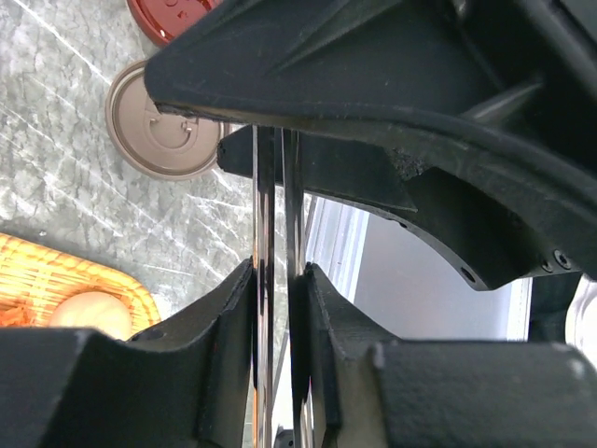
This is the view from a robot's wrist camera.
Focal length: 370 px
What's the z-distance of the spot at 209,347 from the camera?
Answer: about 7.2 cm
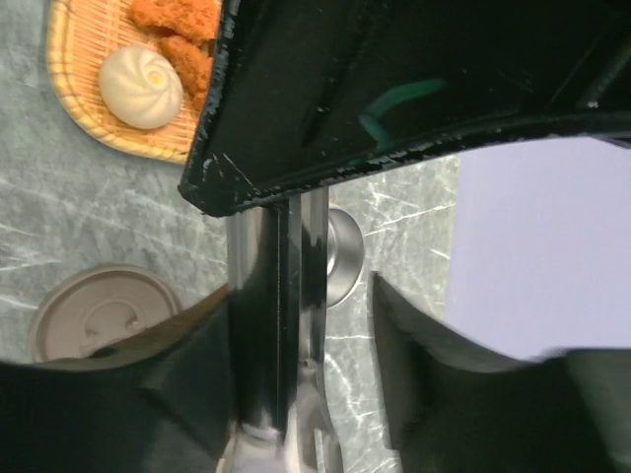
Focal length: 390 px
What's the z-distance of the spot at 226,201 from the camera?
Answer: about 9.5 cm
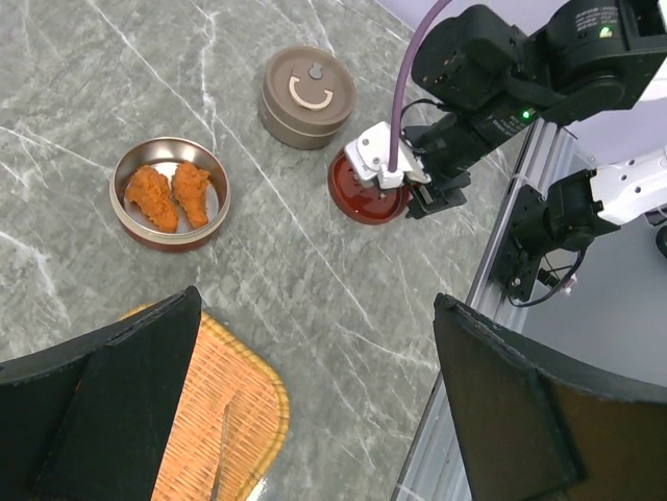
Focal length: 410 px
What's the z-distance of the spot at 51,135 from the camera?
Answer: about 43.3 cm
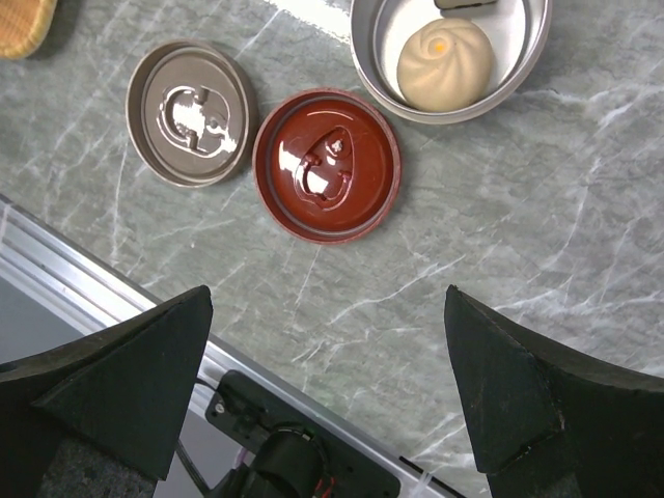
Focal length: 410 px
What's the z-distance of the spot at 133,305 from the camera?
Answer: about 42.1 cm
